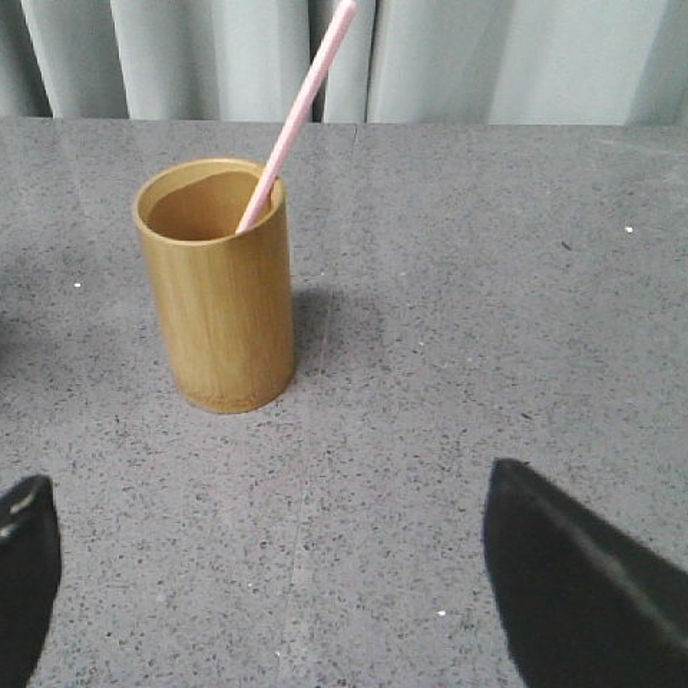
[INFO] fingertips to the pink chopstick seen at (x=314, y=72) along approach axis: 0.27 m
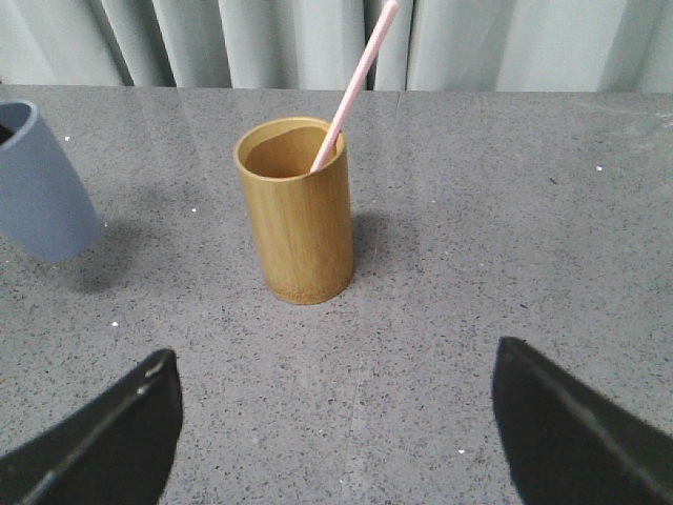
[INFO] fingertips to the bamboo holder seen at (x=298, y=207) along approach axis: 0.23 m
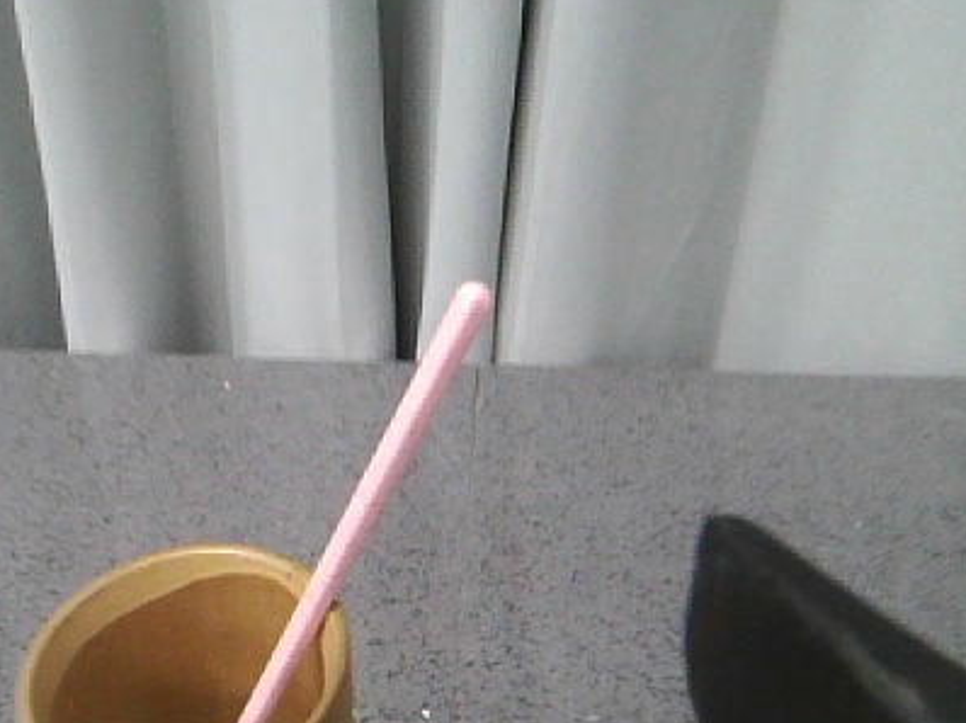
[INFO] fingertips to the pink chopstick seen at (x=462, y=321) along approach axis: 0.16 m
